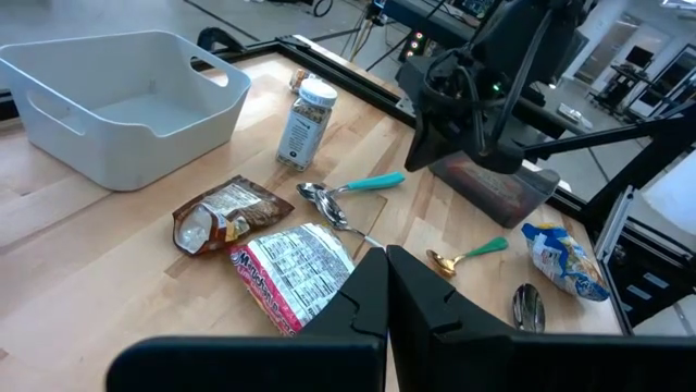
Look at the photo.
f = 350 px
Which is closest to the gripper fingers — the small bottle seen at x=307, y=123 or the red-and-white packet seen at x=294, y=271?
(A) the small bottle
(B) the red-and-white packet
(B)

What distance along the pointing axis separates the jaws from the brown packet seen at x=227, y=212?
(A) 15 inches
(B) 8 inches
(B)

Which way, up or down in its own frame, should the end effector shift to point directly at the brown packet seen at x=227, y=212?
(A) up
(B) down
(B)

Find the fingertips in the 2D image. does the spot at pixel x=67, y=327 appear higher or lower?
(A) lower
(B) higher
(A)

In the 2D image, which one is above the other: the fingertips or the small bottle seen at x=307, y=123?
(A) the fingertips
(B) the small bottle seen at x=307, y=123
(B)

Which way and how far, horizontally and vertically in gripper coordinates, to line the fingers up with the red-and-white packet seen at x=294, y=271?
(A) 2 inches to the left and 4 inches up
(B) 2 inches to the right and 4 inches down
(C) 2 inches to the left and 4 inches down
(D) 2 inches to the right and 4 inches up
(C)

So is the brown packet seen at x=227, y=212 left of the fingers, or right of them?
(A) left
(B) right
(A)

